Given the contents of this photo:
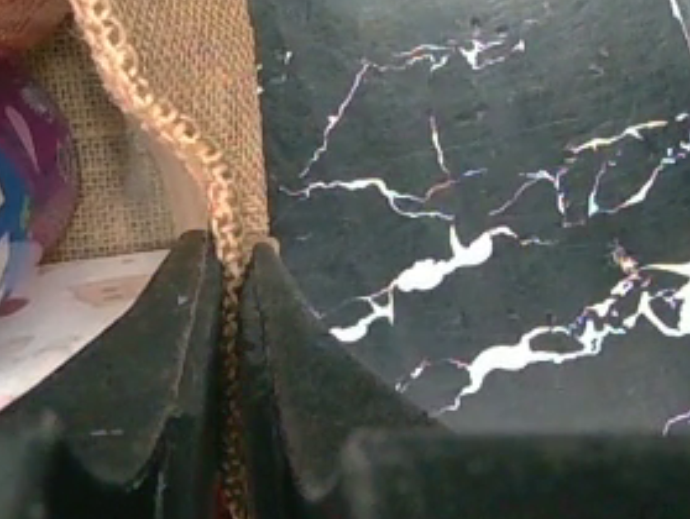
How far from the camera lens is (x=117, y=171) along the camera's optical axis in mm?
251

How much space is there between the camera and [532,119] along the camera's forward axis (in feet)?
0.89

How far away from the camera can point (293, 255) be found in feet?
0.91

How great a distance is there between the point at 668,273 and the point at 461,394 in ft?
0.22

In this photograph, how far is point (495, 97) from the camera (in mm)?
268

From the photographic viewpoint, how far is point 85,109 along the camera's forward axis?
0.805 ft

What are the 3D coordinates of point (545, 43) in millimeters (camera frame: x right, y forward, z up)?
(54, 264, 59)

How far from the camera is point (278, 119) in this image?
0.27 meters

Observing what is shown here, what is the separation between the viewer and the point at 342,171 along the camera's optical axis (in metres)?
0.27

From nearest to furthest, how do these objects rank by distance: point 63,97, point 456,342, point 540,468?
point 540,468
point 63,97
point 456,342

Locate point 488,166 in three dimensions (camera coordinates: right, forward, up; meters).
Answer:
(0.039, 0.273, 0.026)

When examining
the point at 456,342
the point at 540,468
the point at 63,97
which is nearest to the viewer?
the point at 540,468

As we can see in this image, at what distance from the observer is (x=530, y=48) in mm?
264

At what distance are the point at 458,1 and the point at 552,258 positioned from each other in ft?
0.25

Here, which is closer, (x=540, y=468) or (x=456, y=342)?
(x=540, y=468)

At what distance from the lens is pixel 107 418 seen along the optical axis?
8.3 cm

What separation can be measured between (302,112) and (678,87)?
4.03 inches

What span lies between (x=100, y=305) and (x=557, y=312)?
13.1 cm

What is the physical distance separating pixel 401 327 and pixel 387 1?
92 millimetres

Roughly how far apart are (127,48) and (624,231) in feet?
0.63

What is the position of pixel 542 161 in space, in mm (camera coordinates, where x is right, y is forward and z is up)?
(54, 273, 28)

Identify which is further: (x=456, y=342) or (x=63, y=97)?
(x=456, y=342)
